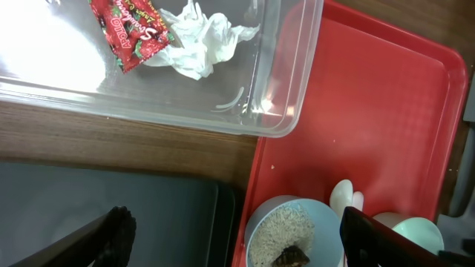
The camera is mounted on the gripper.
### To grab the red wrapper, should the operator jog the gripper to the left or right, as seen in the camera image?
left

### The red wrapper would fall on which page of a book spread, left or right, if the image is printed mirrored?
right

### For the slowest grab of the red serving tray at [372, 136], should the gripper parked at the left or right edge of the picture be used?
left

